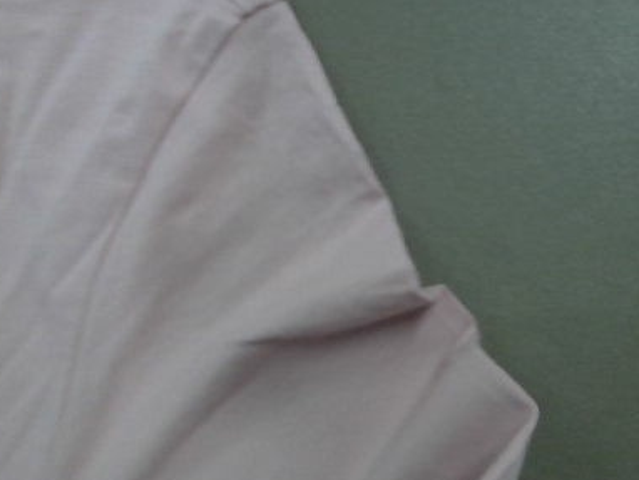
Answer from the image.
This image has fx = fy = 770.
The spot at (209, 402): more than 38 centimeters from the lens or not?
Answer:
no
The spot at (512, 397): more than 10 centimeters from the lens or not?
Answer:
yes
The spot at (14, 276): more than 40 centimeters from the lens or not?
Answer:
no
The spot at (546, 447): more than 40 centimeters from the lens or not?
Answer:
no
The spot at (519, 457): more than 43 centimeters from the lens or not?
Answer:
no
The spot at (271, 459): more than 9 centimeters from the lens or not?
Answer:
yes
